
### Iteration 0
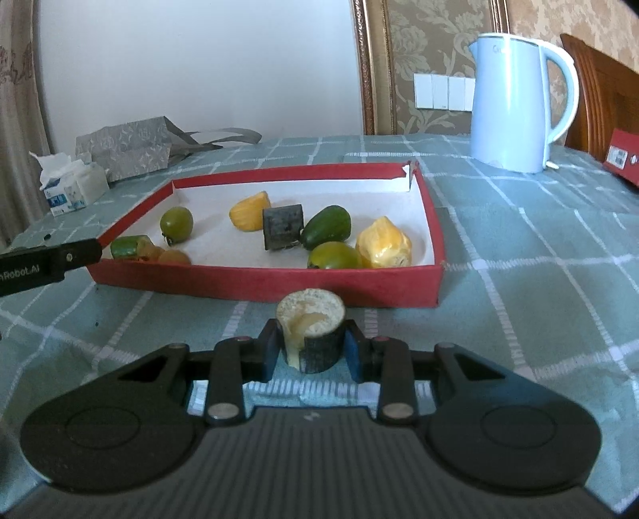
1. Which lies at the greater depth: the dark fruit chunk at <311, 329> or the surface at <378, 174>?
The surface at <378, 174>.
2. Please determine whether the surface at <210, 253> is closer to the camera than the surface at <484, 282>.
No.
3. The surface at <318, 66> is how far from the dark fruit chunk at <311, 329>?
30.8 in.

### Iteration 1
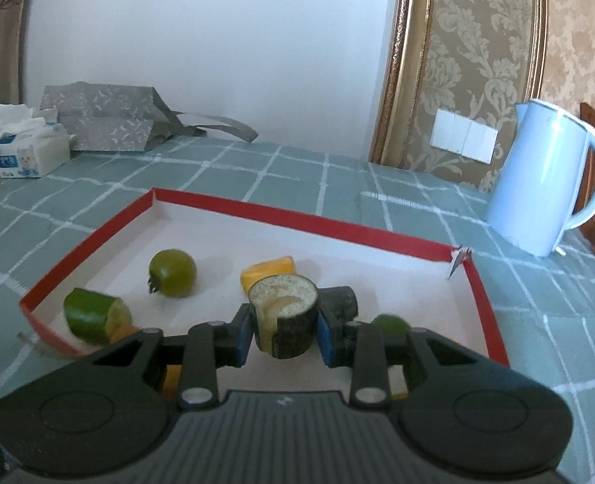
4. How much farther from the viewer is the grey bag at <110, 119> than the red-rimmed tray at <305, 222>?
6.1 in.
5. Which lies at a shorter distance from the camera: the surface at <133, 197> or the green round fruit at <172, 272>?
The green round fruit at <172, 272>.
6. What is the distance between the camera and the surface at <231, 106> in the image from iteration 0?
30.4 in.
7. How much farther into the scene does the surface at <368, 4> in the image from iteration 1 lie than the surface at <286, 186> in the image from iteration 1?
4.7 in.

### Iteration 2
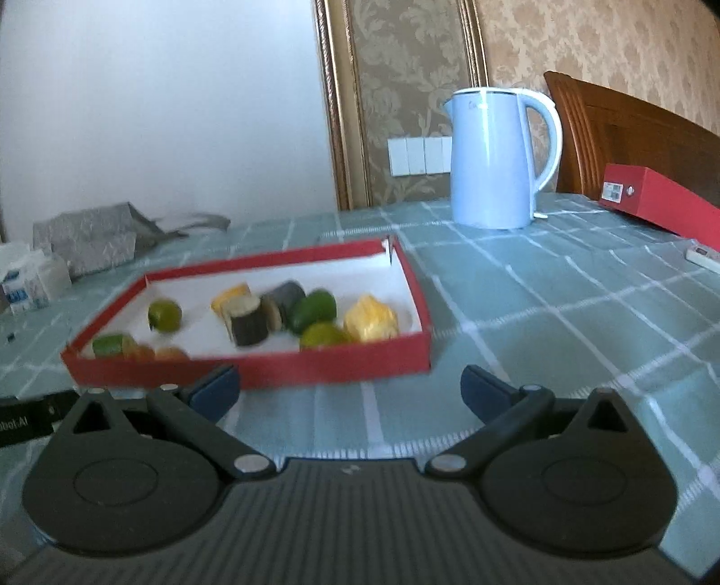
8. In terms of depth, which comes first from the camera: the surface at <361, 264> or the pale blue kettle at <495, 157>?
The surface at <361, 264>.
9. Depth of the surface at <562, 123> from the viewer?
28.4 in.
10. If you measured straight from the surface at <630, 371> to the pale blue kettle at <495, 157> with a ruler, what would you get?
15.7 in.
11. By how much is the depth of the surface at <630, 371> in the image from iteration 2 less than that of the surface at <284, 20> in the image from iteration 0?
17.6 in.
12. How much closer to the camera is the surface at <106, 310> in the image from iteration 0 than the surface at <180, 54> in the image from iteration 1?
16.1 in.
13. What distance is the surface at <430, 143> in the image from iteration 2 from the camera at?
29.1 in.
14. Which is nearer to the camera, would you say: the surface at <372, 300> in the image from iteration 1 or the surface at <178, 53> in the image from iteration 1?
The surface at <372, 300> in the image from iteration 1.
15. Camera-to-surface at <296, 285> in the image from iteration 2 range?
11.8 in.
